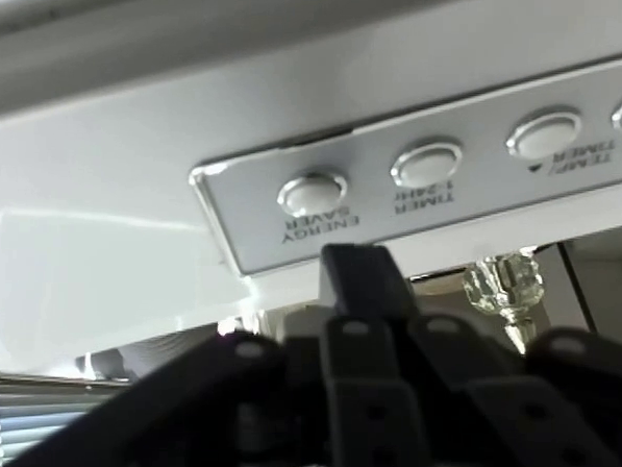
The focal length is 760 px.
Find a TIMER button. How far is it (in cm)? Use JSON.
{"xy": [425, 165], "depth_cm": 16.6}
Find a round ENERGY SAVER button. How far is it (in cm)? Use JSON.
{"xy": [313, 195], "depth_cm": 17.0}
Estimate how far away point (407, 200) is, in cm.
17.8
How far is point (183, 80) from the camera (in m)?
0.14
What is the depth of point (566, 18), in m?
0.14
